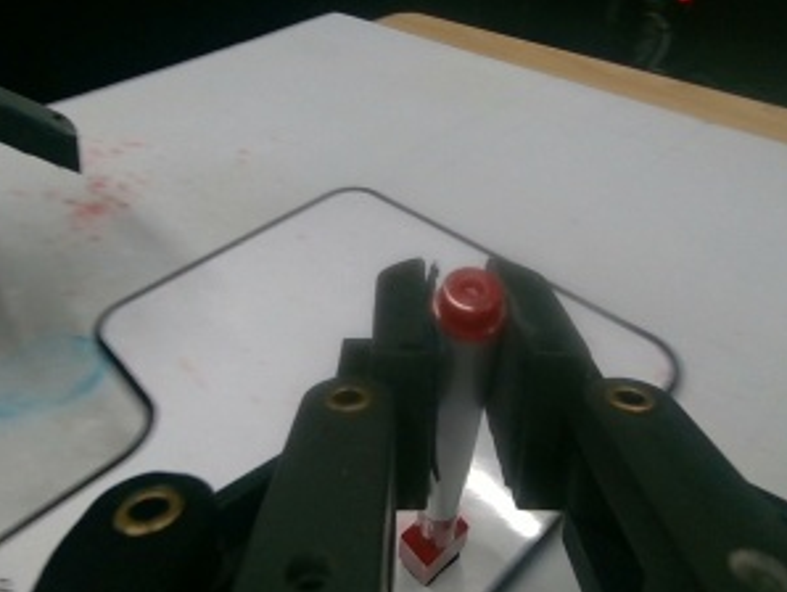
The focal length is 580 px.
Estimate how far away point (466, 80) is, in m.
0.445
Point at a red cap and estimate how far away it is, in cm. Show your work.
Pixel: (468, 310)
Edge pixels: (434, 303), (503, 303)
Size in the image = 503 - 434 = 69 px
Real size ≈ 1.1 cm
Depth = focal length · real size / size in the image = 580 · 1.1 / 69 = 9.2 cm
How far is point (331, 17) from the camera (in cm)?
58.5
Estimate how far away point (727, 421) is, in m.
0.204
